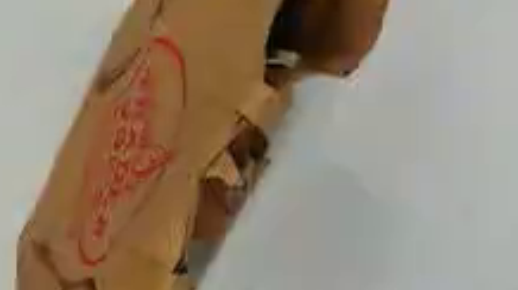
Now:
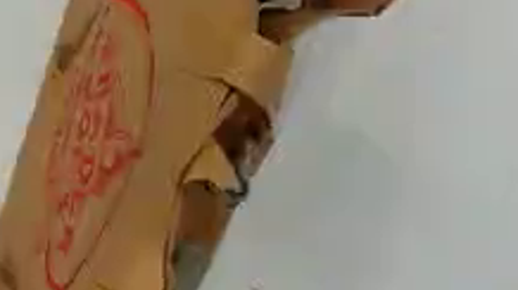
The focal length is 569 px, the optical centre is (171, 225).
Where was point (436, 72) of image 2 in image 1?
[410, 124]
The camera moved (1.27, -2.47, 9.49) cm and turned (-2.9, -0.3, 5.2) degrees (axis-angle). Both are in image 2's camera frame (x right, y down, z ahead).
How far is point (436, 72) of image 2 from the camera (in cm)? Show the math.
Same point in image 1: (410, 124)
Lens distortion: small
With the camera's turn undone = (410, 124) rotated by (2.9, 0.3, -5.2) degrees = (405, 72)
Shift in x = 405 - 436 = -31 px
Pixels from centre = 405 - 171 = 234 px
Depth = (focal length * move right - pixels from centre * move ahead) / shift = (569 * 1.27 - 234 * 9.49) / (-31) = (722.63 - 2220.66) / (-31) = -1498.03 / (-31) = 48.3 cm
